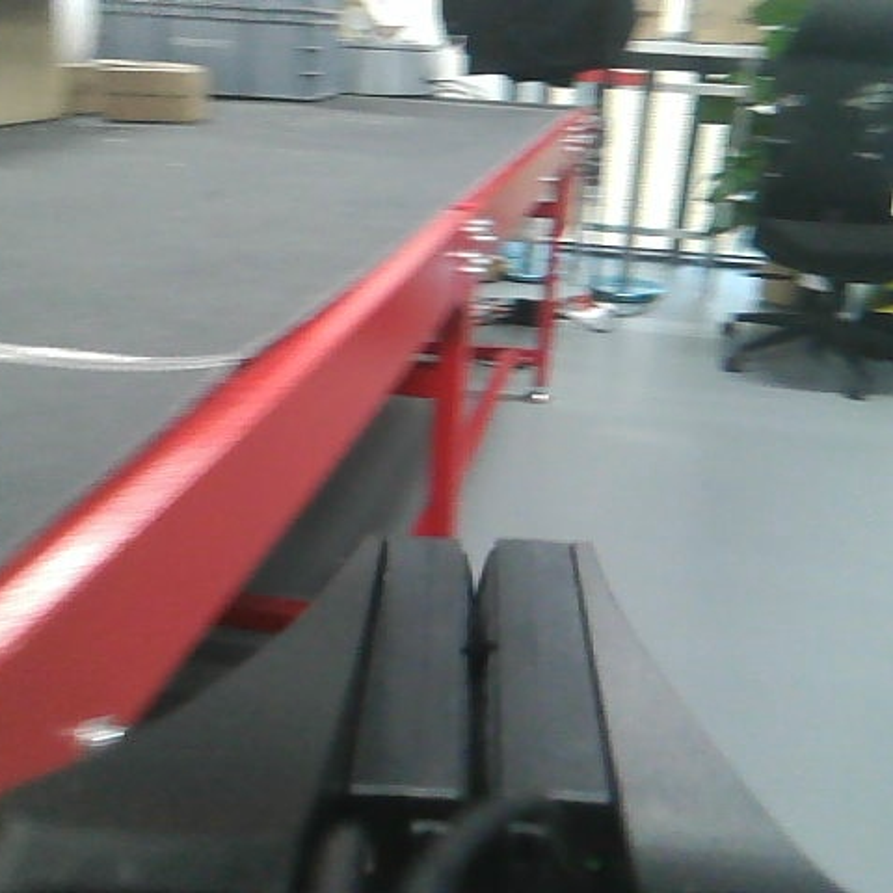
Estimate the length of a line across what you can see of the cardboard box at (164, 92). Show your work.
Physical size ~ 18.0 cm
Endpoints: (101, 92), (209, 92)
Size in the image = 209 - 101 = 108 px
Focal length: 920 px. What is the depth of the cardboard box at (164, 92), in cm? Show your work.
Depth = focal length * physical size / size in the image = 920 * 18.0 / 108 = 153.3 cm
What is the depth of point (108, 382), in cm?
52.0
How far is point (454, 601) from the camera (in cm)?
10.6
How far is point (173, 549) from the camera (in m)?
0.411
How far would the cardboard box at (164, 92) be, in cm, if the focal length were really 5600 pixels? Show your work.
Depth = focal length * physical size / size in the image = 5600 * 18.0 / 108 = 933.3 cm
